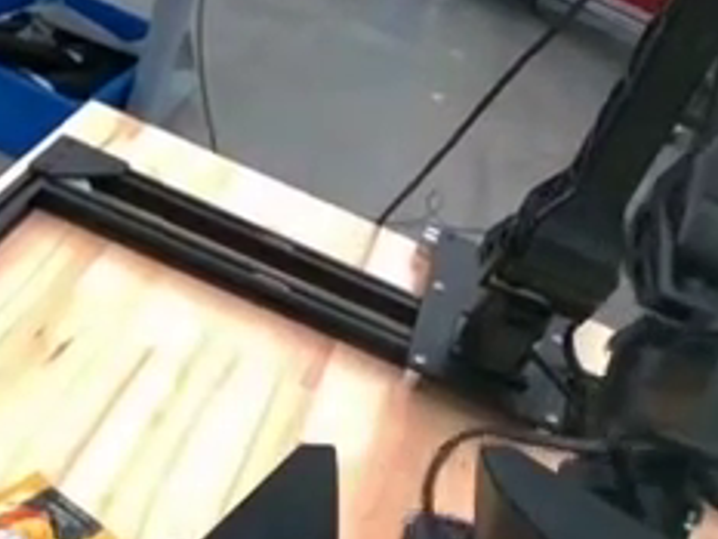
Prompt: Is it more than 30 cm from the camera to the surface at (682, 275)? True or false?
Response: true

Prompt: So how far away from us is the surface at (651, 500) in this picture?
Response: 41.9 cm

Prompt: Now determine: the surface at (63, 411) or the surface at (90, 287), which is farther from the camera?
Response: the surface at (90, 287)

Prompt: The surface at (257, 63) is it farther from camera than the surface at (553, 220)? True or false?
Response: true

Prompt: What is the depth value of the surface at (540, 435)?
Response: 73.2 cm

Prompt: how far apart the surface at (257, 63) and the surface at (553, 220)
Response: 257.5 cm

Prompt: Judging from the image, how far is the surface at (90, 287) from the surface at (540, 435)?
Response: 34.1 cm

Prompt: What's the 3D distance the surface at (682, 275) to the surface at (63, 411)?
Response: 36.8 cm

